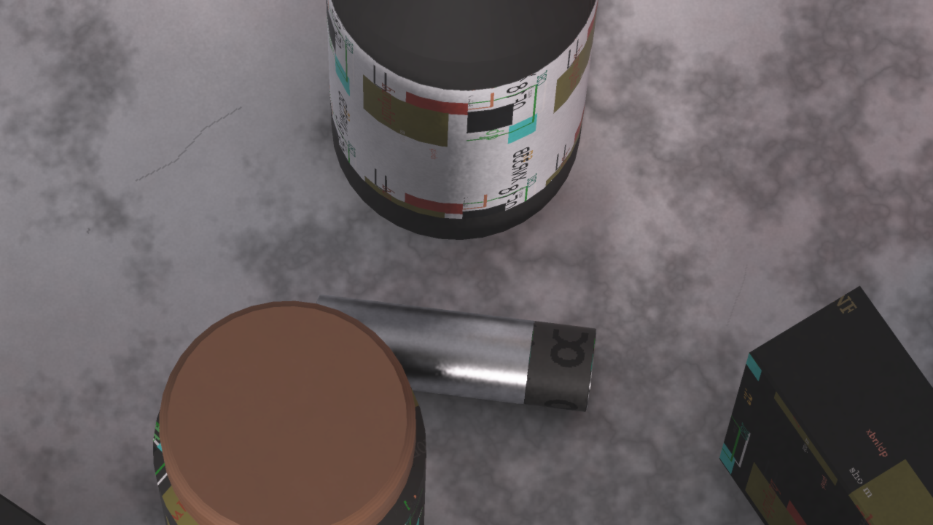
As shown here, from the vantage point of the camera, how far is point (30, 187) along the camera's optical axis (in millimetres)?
923

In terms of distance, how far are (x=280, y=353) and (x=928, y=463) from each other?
0.151m

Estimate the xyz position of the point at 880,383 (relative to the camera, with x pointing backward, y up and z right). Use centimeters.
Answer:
(-82.2, -2.8, 9.4)

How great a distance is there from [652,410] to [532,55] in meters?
0.123

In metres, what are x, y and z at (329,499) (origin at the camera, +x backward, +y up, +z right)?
(-0.772, -0.051, -0.029)

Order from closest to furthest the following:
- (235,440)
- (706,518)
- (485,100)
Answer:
(235,440) → (485,100) → (706,518)

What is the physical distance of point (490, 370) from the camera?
888 millimetres

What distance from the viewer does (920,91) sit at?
3.076 feet

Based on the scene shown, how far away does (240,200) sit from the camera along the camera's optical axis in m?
0.923

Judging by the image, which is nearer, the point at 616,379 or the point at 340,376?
the point at 340,376

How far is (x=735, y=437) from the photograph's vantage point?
0.875 m

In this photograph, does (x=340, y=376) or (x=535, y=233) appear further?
(x=535, y=233)

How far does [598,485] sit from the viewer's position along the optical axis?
0.898 meters

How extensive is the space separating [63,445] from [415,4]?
0.164 metres

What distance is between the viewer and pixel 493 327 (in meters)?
0.891

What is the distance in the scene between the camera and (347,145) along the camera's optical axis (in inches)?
35.52

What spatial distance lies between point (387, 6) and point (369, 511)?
0.388 ft

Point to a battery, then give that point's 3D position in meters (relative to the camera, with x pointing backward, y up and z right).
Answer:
(482, 353), at (-0.888, -0.022, 0.004)
